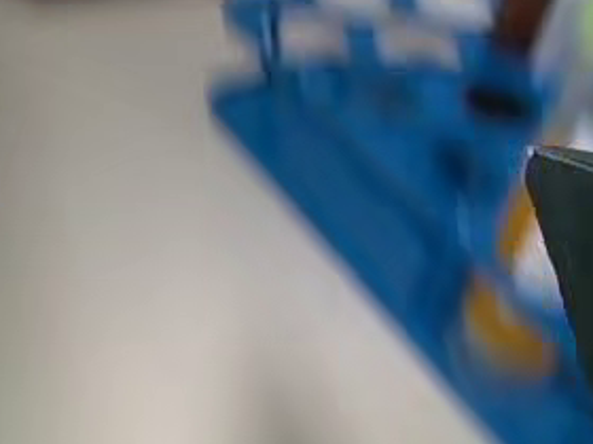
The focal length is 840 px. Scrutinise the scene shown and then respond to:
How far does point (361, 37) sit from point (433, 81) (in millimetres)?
29

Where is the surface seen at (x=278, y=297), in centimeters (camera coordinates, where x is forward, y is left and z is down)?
(24.4, 0.6, 2.1)

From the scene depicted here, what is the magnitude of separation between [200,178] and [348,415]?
9.3cm

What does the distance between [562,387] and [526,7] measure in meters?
0.114

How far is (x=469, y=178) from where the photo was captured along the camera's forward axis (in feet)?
0.779

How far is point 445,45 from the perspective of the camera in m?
0.280

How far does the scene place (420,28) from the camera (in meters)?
0.286

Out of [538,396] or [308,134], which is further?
[308,134]

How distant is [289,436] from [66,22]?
0.623ft

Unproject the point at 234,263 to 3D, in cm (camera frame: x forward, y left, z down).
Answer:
(25.0, 1.9, 1.2)

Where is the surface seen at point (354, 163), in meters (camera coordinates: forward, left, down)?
(0.231, -0.015, -0.016)

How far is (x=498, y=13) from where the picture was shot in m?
0.266

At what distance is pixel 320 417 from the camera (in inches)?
8.64

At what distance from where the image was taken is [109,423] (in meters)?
0.206

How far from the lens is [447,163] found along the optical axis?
0.781 feet

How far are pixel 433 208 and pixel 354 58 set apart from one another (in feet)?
0.234

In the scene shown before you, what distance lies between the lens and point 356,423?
220 mm

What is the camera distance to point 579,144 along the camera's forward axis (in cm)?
17.2
